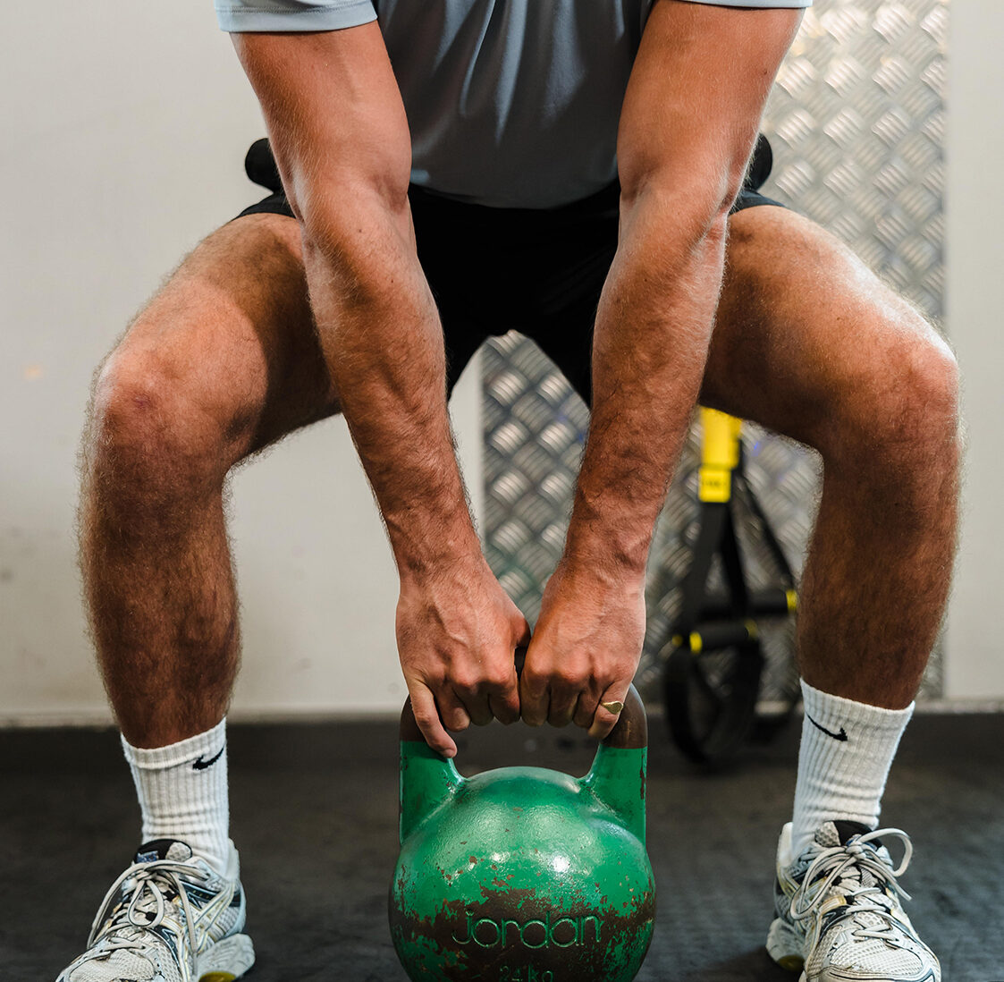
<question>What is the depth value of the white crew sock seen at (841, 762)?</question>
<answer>132.4 centimeters</answer>
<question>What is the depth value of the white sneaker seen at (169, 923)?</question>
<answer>122.7 centimeters</answer>
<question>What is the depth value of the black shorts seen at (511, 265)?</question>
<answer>142.7 centimeters</answer>
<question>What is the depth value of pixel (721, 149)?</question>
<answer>120.2 centimeters</answer>
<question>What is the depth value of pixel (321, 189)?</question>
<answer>118.1 centimeters</answer>
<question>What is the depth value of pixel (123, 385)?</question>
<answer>122.7 centimeters</answer>
